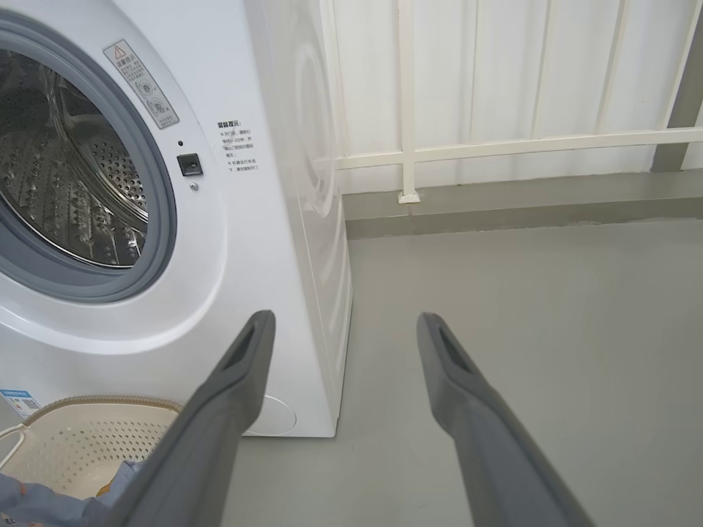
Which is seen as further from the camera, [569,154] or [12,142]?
[569,154]

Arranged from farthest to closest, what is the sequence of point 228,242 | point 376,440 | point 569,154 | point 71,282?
point 569,154
point 376,440
point 71,282
point 228,242

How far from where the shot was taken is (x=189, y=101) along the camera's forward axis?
0.310m

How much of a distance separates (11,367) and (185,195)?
0.447 meters

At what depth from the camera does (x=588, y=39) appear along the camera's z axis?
3.219ft

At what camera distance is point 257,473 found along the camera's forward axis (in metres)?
0.538

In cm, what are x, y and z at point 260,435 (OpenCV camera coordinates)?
(-14.1, 26.7, 55.6)

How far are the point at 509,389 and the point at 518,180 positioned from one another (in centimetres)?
86.7

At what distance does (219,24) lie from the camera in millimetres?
279

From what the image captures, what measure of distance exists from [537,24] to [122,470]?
136.2 centimetres

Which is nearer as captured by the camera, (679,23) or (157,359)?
(157,359)

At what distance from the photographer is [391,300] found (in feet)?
2.854

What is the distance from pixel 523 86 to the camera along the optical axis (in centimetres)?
105.1

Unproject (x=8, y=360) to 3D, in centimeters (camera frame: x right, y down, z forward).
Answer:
(-52.5, 14.9, 51.5)

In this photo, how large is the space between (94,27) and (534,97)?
3.666ft

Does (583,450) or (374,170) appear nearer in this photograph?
(583,450)

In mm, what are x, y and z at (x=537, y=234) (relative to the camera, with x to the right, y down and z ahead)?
(537, -83, 1070)

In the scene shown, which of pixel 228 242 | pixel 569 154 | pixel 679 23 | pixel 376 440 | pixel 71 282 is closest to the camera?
pixel 228 242

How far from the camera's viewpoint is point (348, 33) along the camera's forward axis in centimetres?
100.1

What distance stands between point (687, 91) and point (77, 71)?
142.9 cm

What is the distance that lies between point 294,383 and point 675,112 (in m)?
1.309

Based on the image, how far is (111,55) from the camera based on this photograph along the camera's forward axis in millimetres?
306

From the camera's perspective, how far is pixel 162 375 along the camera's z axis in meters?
0.502
